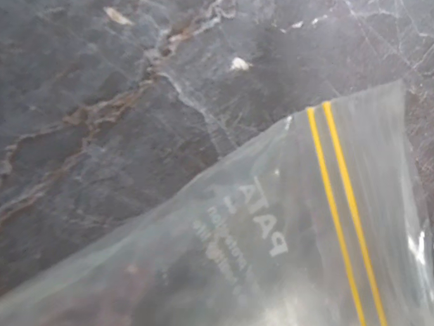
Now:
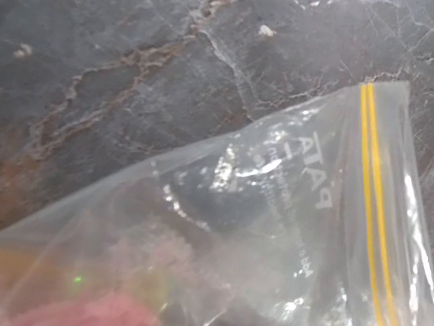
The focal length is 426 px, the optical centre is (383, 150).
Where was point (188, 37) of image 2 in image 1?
[145, 82]
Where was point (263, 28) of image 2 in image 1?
[236, 62]
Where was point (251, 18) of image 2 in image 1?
[220, 51]
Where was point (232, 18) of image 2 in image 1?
[198, 53]
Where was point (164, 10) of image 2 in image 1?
[112, 54]
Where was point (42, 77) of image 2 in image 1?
out of view
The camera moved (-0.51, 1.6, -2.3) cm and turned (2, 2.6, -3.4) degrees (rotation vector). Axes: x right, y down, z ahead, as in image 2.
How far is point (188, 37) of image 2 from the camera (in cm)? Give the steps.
Match in image 1: (145, 82)
Lens distortion: small, but non-square pixels can throw off triangulation
Estimated depth ≈ 12.7 cm
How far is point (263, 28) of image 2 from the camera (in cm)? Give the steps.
Match in image 1: (236, 62)
Lens distortion: small, but non-square pixels can throw off triangulation
Estimated depth ≈ 13.8 cm
